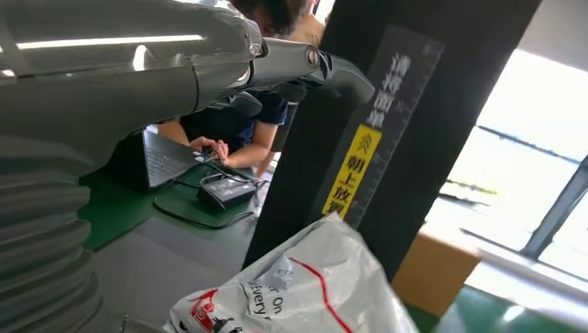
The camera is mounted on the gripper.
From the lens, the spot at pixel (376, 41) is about 8.9 in away.
